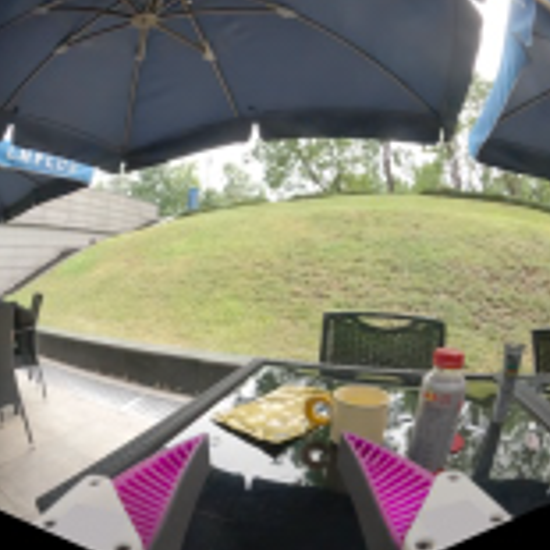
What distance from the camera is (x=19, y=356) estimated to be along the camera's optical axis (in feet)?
5.246

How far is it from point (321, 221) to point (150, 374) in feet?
10.771

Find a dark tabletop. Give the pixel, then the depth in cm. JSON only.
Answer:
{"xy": [260, 530], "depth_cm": 23.9}

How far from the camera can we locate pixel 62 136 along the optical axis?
1.758 m

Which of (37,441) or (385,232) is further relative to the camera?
(385,232)

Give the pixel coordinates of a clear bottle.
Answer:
(438, 413)

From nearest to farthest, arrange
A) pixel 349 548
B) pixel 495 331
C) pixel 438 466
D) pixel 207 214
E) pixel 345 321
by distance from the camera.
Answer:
pixel 349 548 → pixel 438 466 → pixel 345 321 → pixel 495 331 → pixel 207 214

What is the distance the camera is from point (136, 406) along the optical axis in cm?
208.8

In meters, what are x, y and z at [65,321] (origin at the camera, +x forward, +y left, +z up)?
(4.009, 3.267, -0.616)

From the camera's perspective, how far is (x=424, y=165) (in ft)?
13.219

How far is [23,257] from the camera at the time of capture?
403.7cm

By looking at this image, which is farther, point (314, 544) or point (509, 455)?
point (509, 455)

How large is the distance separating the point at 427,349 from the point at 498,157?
152.0 centimetres

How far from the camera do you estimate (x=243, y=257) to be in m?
4.458

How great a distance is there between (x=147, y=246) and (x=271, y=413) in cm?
518.4

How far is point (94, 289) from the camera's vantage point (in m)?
4.615

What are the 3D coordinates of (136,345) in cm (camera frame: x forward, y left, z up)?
(269.2, 131.7, -64.5)

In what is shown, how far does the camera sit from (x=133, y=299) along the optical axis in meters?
4.209

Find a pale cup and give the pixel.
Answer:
(356, 402)

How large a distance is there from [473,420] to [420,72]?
5.483 feet
